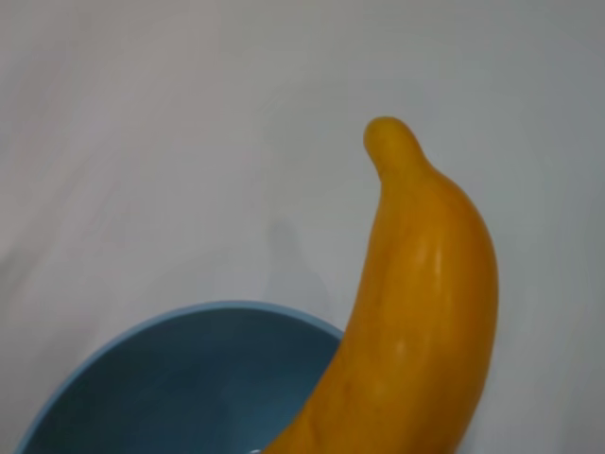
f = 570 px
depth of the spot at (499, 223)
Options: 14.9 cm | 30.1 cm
30.1 cm
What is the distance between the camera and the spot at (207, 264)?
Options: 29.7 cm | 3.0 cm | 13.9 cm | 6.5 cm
29.7 cm
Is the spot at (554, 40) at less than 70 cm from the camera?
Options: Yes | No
Yes
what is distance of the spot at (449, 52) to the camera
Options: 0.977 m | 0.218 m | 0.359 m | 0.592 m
0.359 m
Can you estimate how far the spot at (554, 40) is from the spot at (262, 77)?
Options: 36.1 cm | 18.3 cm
18.3 cm
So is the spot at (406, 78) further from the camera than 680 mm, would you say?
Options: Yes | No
No
